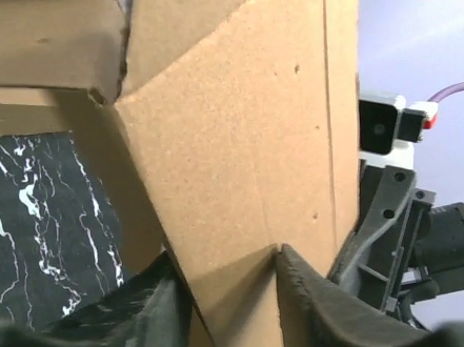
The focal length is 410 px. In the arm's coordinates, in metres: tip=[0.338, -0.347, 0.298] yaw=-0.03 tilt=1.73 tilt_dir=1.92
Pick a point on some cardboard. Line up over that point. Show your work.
Cardboard: at (221, 147)
Going straight down, the gripper lands at: (233, 250)
Error right in the picture ≈ -0.043 m
Error up in the picture ≈ -0.023 m, ignoring height (the point only appears above the landing spot because of the viewpoint)
Picture right, in the arm's axes = (cos(yaw), sin(yaw)) = (cos(-0.03), sin(-0.03)) = (1.000, -0.030)
Picture up, in the arm's axes = (-sin(yaw), cos(yaw)) = (0.030, 1.000)
Move = error right × picture right + error up × picture up = -0.043 × (1.000, -0.030) + (-0.023) × (0.030, 1.000) = (-0.044, -0.022) m
Goal = tip + move = (0.338, -0.347) + (-0.044, -0.022) = (0.294, -0.369) m
Distance to move = √((-0.044)² + (-0.022)²) = 0.049 m
Already lined up (within 0.02 m)? 0.049 ≥ 0.02, so no
